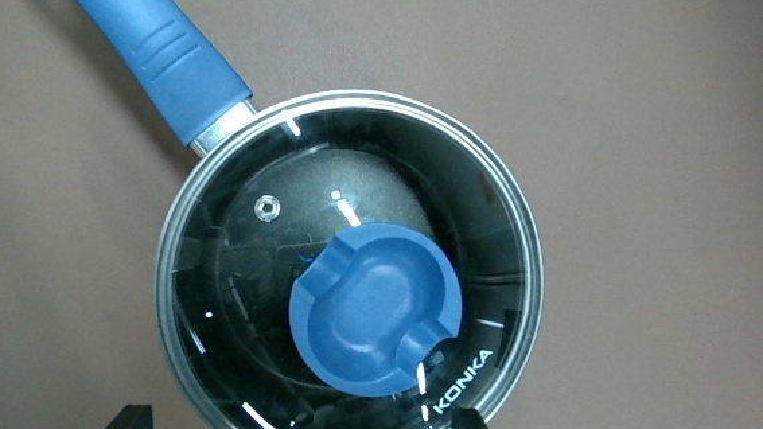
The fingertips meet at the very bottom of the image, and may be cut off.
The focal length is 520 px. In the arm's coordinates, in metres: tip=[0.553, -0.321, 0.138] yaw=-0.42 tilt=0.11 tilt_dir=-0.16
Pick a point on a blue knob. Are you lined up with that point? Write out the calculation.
Blue knob: at (373, 309)
Going straight down, the gripper lands at: (292, 314)
Gap right in the image: about 0.026 m
Gap up in the image: about 0.029 m
Image right, in the arm's axes = (cos(yaw), sin(yaw)) = (cos(-0.42), sin(-0.42)) = (0.913, -0.408)
Image up, in the arm's axes = (-sin(yaw), cos(yaw)) = (0.408, 0.913)
Move = gap right * image right + gap up * image up = 0.026 * (0.913, -0.408) + 0.029 * (0.408, 0.913) = (0.036, 0.016) m
Target = tip + move = (0.553, -0.321) + (0.036, 0.016) = (0.589, -0.305) m
Length of the move = sqrt(0.036^2 + 0.016^2) = 0.039 m
Lined up (within 0.02 m)? 0.039 >= 0.02, so no
